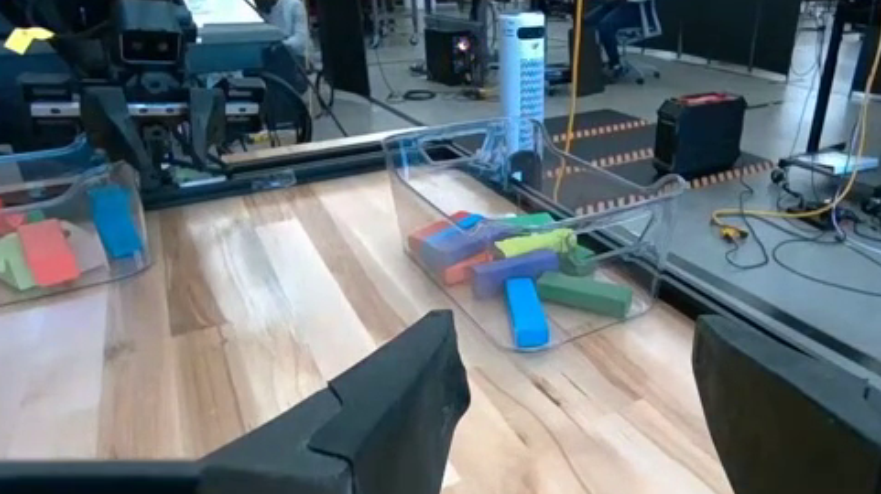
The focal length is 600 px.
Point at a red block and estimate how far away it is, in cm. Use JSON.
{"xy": [52, 260], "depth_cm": 50.0}
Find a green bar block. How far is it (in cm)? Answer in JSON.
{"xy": [590, 295], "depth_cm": 48.1}
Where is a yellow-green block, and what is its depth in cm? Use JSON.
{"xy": [4, 257], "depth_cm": 49.7}
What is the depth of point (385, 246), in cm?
58.8
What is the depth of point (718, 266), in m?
2.57
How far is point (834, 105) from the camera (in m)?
3.62
